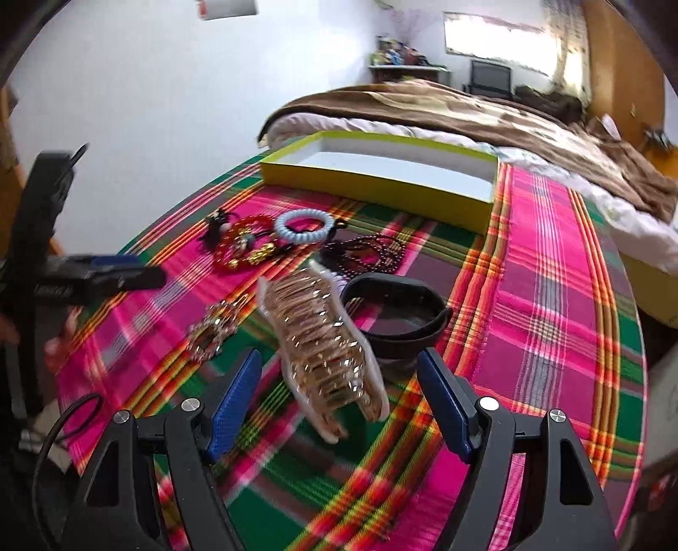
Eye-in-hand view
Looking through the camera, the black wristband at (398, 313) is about 0.16 meters away.
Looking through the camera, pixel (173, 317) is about 0.18 meters away.
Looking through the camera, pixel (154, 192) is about 1.05 meters away.
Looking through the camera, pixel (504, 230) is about 0.21 meters away.
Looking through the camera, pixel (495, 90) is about 1.63 meters away.
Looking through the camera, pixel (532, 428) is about 0.06 meters away.
